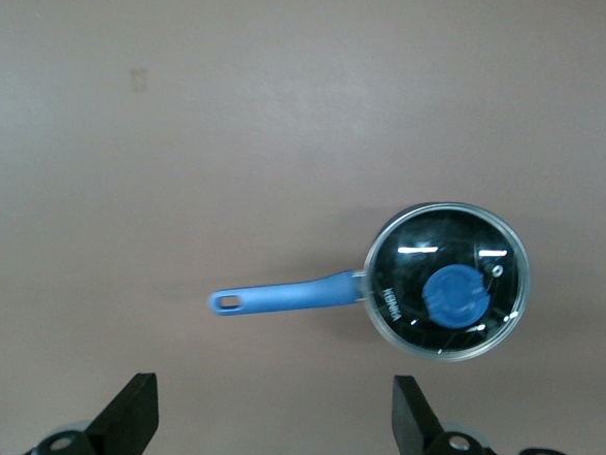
Q1. What's the camera depth reading for the pot @ (392,290) (cm)? Digits only.
A1. 42.6

Q2. Depth-wise, point (169,149) or point (375,314): which comes first?
A2. point (375,314)

Q3. Find the distance between point (158,143) and the camera. Measure in cm. Digits only.
A3. 52.8

Q4. Give me the depth of point (78,446). Measure in cm. Digits only.
A4. 10.2

Q5. what depth is point (196,418) at
Measure in cm. Digits only.
A5. 57.5

Q6. I want to know how far point (514,435) is from the camera. Measure in cm. Digits only.
A6. 52.0

Q7. So how far away from us is point (333,66) in this picture (cm)? Digits only.
A7. 48.6

Q8. Estimate how far the pot @ (392,290) lies from point (158,143) in the physical scene. Measure in cm. Digits only.
A8. 35.2

